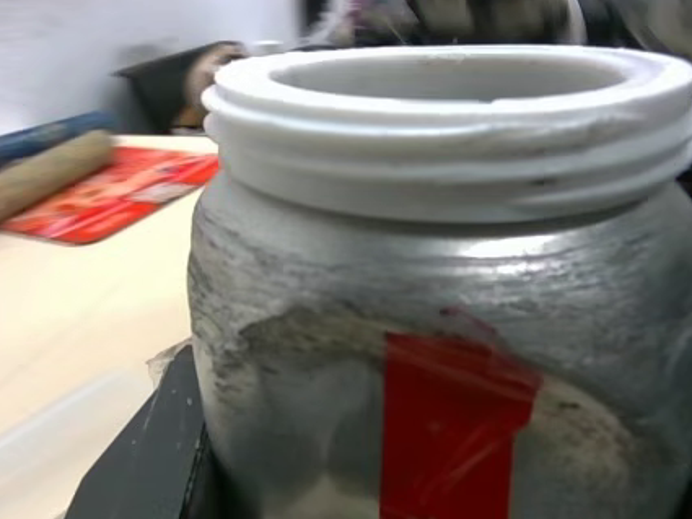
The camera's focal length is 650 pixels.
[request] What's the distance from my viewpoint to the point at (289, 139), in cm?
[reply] 5.4 cm
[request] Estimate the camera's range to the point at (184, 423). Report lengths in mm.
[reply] 68 mm
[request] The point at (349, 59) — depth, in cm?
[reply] 7.5 cm
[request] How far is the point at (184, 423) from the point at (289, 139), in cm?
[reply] 3.4 cm
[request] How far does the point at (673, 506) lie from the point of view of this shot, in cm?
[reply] 6.0 cm
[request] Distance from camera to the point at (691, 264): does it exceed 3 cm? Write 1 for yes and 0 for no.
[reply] 1
